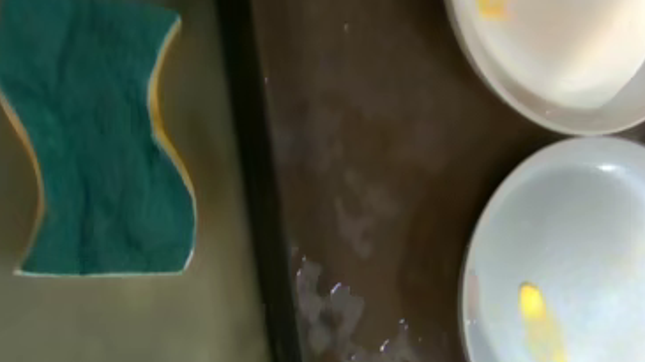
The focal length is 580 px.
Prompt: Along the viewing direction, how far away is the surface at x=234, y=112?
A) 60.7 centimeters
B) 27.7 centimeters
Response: B)

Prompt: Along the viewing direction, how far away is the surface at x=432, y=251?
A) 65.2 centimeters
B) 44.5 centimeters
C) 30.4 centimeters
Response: C)

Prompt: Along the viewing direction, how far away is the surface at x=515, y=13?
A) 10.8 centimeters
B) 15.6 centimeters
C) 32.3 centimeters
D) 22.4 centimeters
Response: C)

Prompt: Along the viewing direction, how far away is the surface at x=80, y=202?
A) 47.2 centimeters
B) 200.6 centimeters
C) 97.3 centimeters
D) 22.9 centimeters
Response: D)

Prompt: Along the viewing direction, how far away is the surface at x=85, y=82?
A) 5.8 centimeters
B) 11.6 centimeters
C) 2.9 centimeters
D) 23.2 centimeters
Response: D)

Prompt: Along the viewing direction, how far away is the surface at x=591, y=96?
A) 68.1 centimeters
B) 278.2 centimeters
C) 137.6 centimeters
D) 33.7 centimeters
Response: D)

